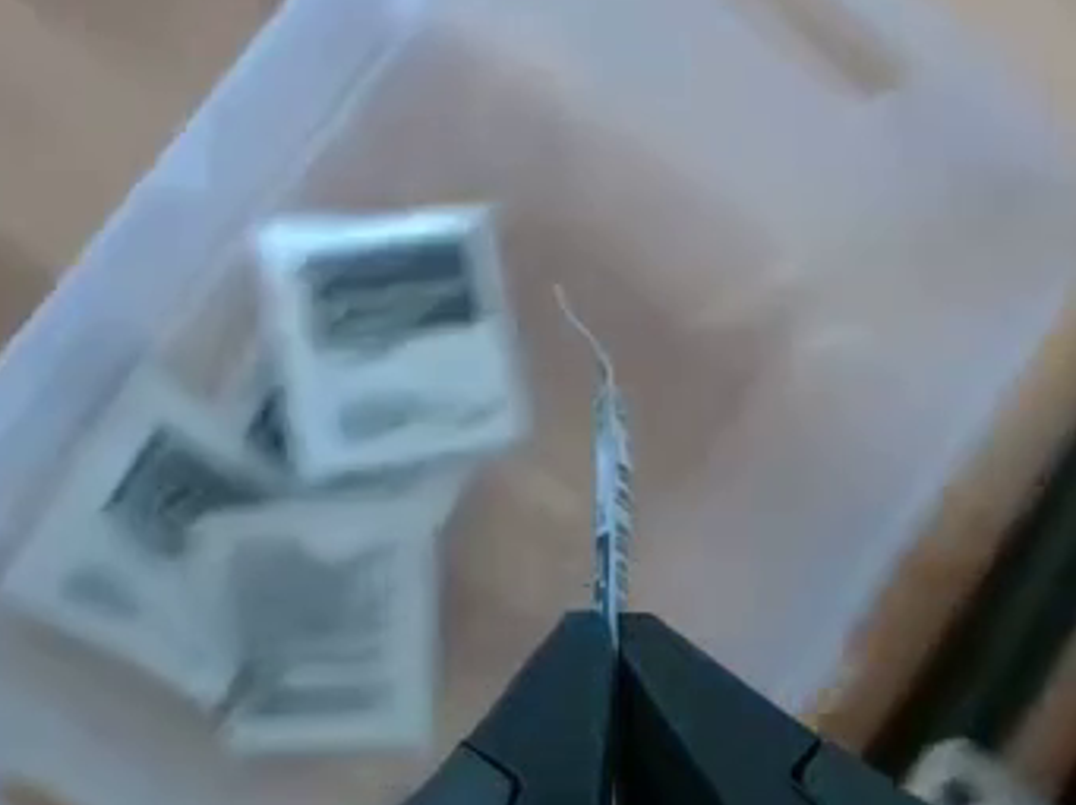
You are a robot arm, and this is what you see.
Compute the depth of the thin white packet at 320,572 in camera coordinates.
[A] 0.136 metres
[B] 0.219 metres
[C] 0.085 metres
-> B
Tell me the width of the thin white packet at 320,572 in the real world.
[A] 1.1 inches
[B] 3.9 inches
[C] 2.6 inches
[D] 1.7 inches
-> D
